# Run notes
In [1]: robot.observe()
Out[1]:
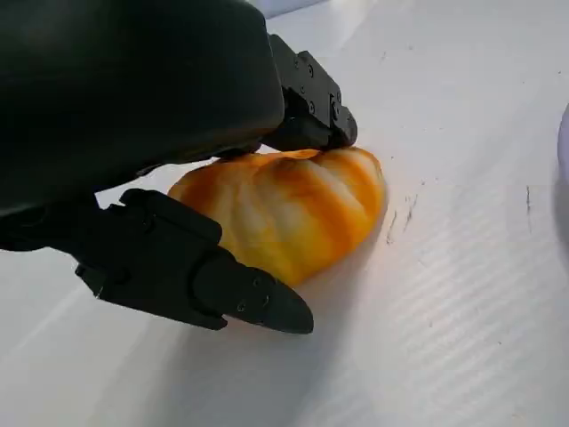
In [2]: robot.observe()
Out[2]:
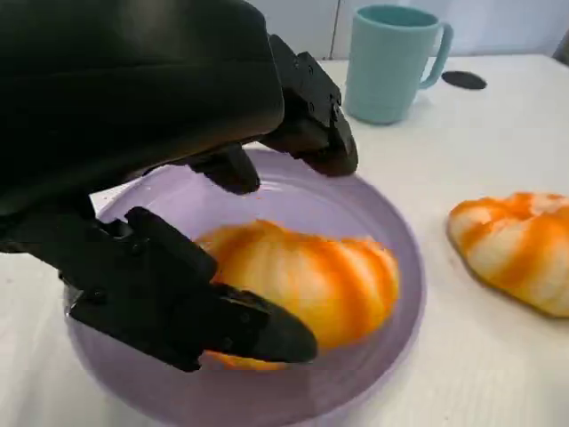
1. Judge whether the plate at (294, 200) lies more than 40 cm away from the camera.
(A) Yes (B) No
B
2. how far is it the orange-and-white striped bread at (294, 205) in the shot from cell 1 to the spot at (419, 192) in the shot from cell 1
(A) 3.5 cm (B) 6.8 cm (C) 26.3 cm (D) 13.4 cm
B
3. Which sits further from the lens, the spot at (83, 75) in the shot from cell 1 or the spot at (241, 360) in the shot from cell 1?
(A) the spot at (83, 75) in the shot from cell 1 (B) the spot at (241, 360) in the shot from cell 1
B
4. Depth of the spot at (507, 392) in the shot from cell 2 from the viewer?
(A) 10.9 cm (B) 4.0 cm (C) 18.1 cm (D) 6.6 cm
C
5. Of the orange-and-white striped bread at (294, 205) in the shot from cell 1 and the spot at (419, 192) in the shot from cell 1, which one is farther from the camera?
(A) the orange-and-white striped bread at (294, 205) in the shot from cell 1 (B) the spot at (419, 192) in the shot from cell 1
B
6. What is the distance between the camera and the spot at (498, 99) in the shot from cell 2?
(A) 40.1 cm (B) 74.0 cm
A
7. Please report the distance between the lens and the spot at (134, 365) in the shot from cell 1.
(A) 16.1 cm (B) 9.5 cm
A
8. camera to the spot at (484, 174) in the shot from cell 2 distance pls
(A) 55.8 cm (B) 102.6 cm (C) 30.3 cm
C
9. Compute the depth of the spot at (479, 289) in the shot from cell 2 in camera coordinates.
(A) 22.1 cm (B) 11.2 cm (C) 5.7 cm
A
